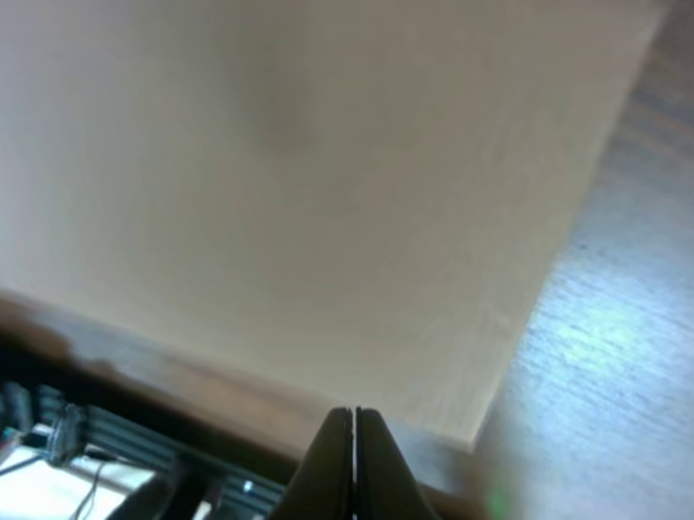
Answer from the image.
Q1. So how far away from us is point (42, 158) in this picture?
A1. 28.6 cm.

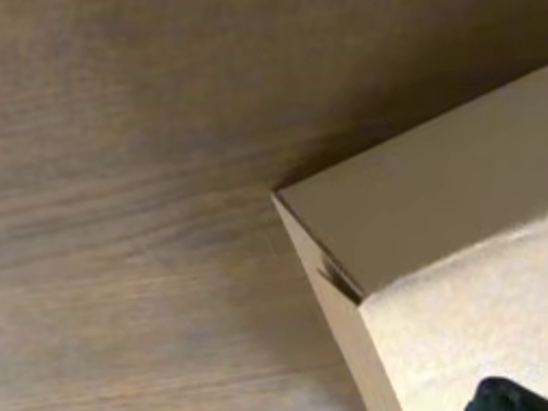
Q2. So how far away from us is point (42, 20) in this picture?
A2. 24.5 cm.

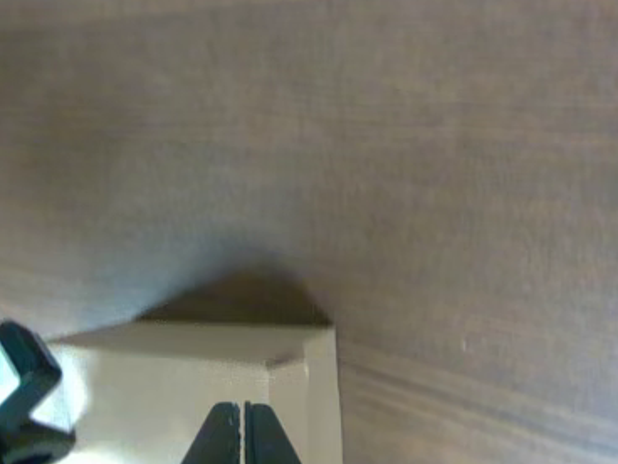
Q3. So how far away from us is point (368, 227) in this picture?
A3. 37.2 cm.

